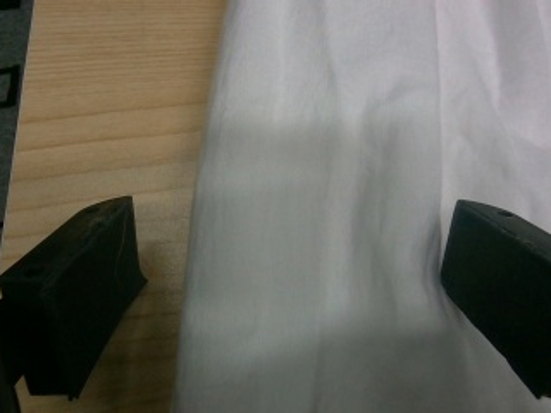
Prompt: From this vantage point, how far off is the surface at (x=355, y=30)?
Response: about 0.135 m

Prompt: Range to the surface at (x=169, y=159)?
Response: about 0.127 m

Prompt: What depth would a depth sensor at the camera report for the surface at (x=245, y=181)?
Response: about 0.114 m

Prompt: Is the surface at (x=123, y=152) in excess of 0.07 m from the lens?
Response: yep

